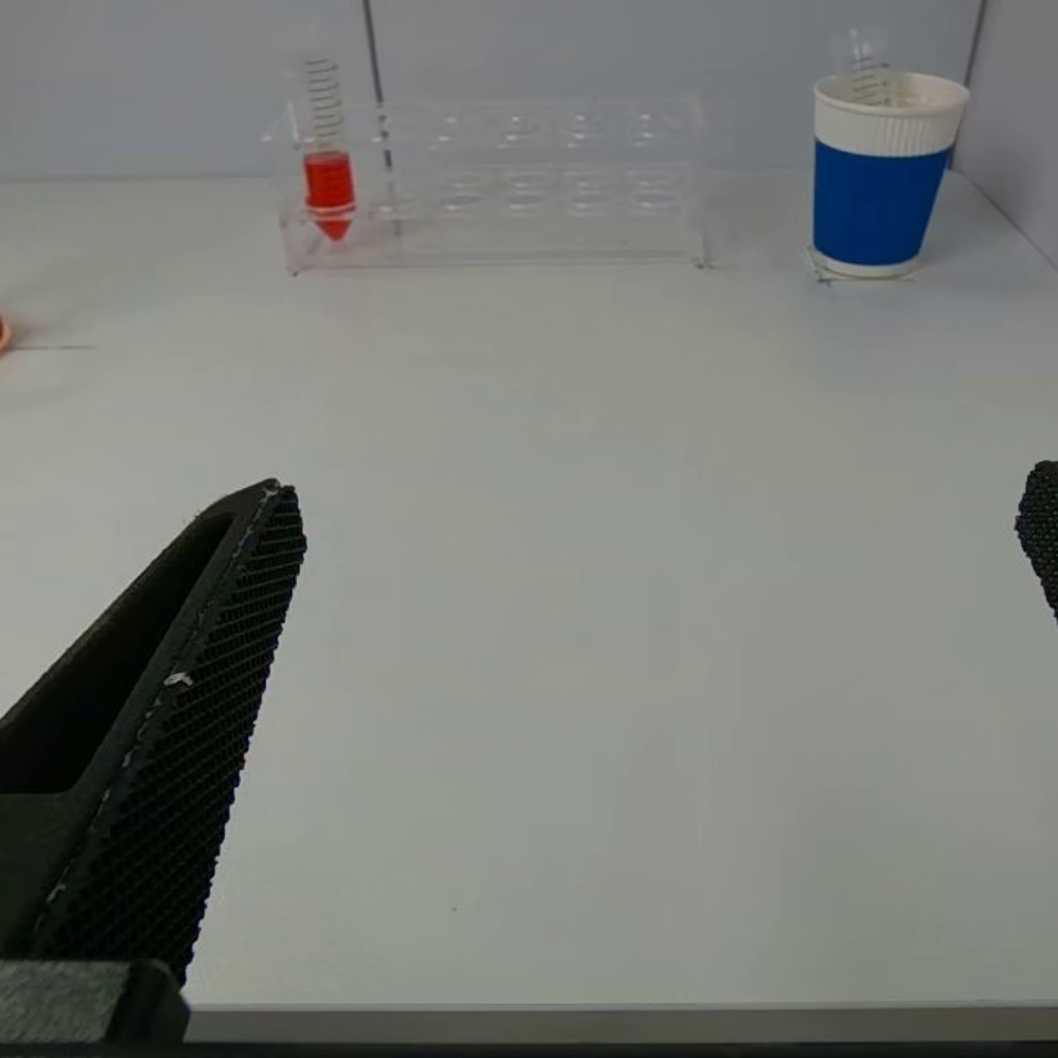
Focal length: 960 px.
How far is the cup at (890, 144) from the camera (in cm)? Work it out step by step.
Real span: about 10.7 cm
Edges: (889, 277), (891, 73)
Apparent span = sqrt((891 - 889)^2 + (277 - 73)^2) = 204 px
Distance = focal length * real span / apparent span = 960 * 10.7 / 204 = 50.4 cm
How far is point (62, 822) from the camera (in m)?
0.072
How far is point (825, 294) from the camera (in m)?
0.505
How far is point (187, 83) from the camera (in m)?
0.647
